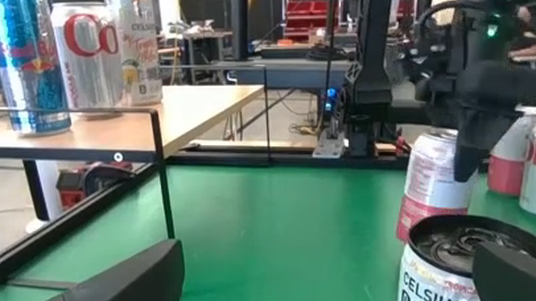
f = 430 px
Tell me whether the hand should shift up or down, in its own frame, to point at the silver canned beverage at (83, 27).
up
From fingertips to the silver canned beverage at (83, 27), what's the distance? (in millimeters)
438 mm
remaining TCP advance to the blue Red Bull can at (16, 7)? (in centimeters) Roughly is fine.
29 cm
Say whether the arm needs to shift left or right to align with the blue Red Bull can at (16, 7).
left
